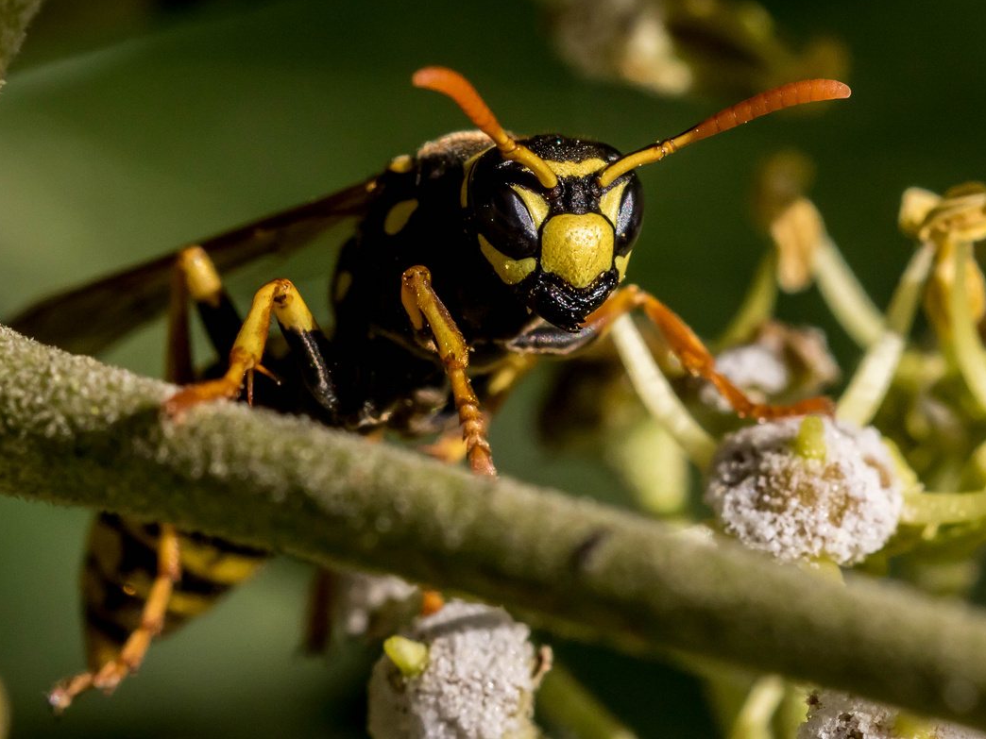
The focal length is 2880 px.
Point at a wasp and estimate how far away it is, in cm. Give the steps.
Position in the image: (399, 324)
Edge pixels: (49, 697), (845, 85)
Apparent span = √((845 - 49)² + (697 - 85)²) = 1004 px
True span ≈ 1.9 cm
Depth = focal length × true span / apparent span = 2880 × 1.9 / 1004 = 5.5 cm
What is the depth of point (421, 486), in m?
0.040
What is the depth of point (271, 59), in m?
0.070
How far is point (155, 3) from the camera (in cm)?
6.4
